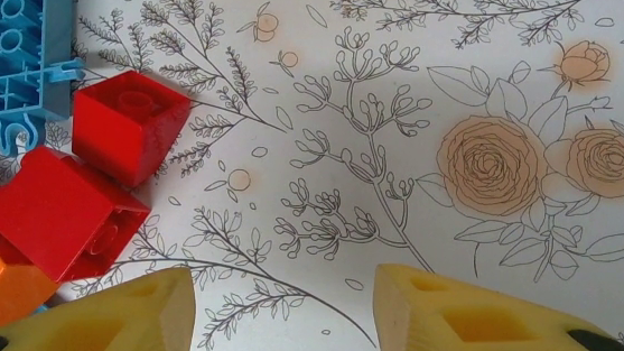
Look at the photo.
The Euclidean distance from the gripper fingertips to the long blue plate at (18, 36) is 15.8 cm.
